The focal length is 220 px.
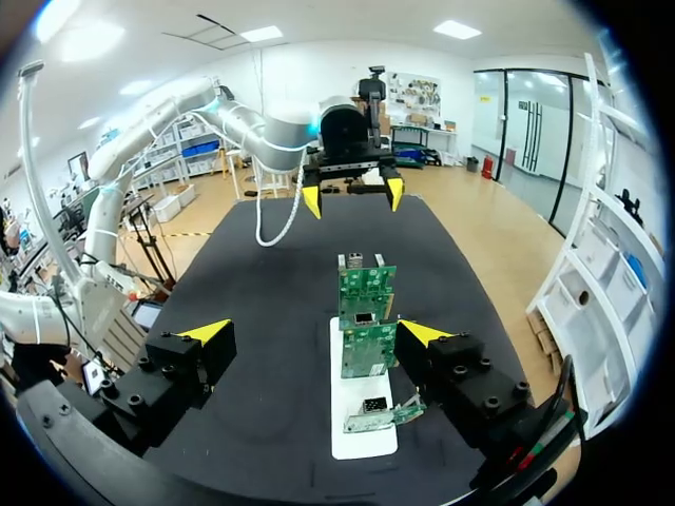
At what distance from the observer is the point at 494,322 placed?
11.91 inches

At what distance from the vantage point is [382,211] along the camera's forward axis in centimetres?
66.0

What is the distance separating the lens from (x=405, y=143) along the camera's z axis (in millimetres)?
3668

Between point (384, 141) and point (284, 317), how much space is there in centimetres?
364.7

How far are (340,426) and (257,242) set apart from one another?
45.7cm

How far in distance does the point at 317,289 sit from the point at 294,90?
428.3 cm

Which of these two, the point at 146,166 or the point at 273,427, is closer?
the point at 273,427

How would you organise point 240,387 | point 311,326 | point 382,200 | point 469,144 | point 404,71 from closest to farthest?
point 240,387
point 311,326
point 382,200
point 404,71
point 469,144

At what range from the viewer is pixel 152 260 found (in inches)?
52.92

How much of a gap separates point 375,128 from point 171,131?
13.757 ft

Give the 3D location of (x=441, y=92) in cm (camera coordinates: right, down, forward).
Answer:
(242.7, -314.3, 328.0)

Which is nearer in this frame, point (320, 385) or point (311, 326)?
point (320, 385)

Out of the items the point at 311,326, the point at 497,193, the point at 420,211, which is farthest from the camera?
the point at 497,193

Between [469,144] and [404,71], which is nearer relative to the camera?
[404,71]

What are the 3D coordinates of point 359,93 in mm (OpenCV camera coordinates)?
(407, -1714, 2063)

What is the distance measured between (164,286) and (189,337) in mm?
1714

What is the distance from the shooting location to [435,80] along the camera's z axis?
3153 mm

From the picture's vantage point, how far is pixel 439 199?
2.470 meters

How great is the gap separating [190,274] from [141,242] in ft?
4.181

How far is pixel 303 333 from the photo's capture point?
0.337 m

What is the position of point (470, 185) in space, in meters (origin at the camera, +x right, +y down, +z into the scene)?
(2.402, -0.980, 2.947)

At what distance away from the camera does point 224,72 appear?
3106 mm

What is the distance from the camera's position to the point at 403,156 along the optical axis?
3.595 metres
